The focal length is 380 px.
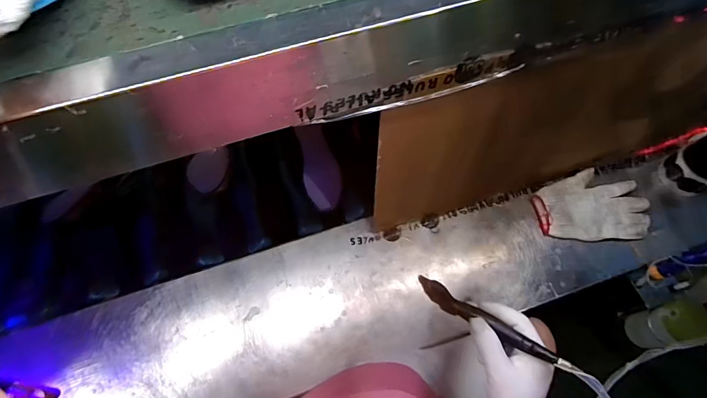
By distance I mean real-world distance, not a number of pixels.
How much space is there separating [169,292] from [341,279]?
0.931 feet

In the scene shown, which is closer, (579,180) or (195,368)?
(195,368)

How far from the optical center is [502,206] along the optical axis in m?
0.69

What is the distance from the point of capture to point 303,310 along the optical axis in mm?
613

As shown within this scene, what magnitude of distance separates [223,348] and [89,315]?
0.754ft

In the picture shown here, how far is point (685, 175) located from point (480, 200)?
36.0cm

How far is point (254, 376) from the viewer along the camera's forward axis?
57.4cm

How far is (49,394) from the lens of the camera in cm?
55.6

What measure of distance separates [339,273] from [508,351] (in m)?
0.32

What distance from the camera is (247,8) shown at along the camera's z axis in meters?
0.32

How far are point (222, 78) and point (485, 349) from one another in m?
0.56

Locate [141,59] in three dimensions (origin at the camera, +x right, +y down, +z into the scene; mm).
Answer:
(-164, -108, 292)

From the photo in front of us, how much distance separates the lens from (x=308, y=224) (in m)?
0.74

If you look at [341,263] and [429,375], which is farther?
[341,263]

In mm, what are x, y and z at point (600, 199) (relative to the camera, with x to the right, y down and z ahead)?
(448, 1, 684)

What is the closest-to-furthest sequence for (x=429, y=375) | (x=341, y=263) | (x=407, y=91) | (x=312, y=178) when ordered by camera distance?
(x=407, y=91) < (x=429, y=375) < (x=341, y=263) < (x=312, y=178)

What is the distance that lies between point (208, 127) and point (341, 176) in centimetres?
26.3

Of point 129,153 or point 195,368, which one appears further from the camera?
point 129,153

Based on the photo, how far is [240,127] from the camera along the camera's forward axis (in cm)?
67.2

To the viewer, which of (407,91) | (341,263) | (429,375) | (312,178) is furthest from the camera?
(312,178)

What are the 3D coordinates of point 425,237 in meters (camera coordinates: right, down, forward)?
(0.127, 0.069, 0.667)

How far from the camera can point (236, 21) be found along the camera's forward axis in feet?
1.04

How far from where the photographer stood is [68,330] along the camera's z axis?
601mm
